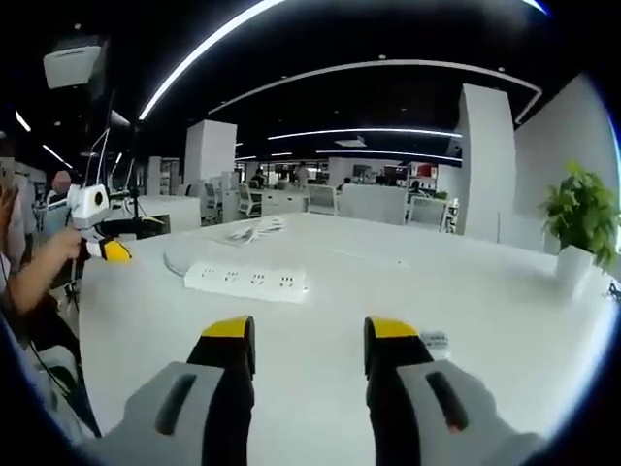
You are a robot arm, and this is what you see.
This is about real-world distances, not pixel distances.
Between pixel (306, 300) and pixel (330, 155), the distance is 473.9 centimetres.
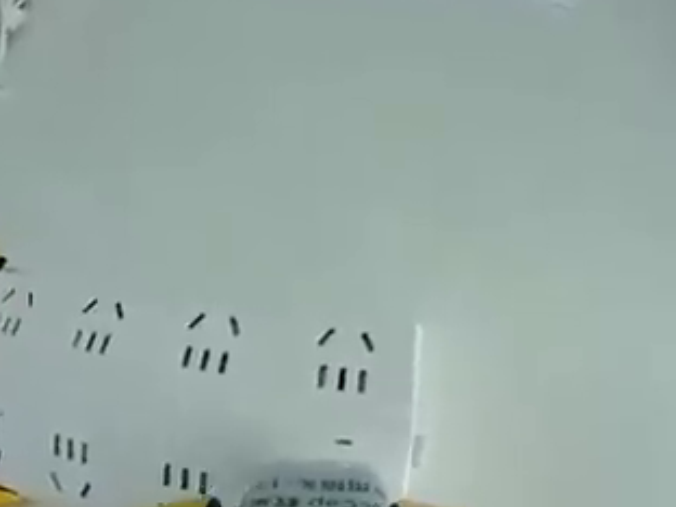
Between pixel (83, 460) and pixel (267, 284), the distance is 10.1 centimetres.
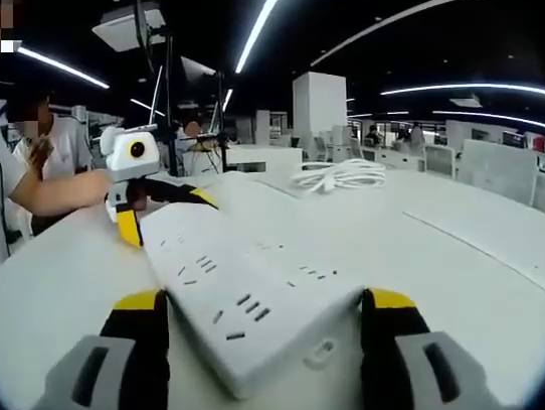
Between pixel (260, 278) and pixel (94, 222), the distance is 29.4 centimetres.
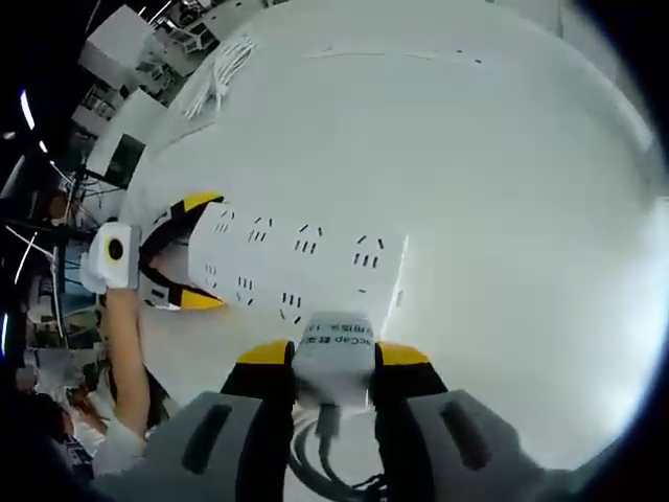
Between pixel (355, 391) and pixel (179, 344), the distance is 26.5 centimetres.
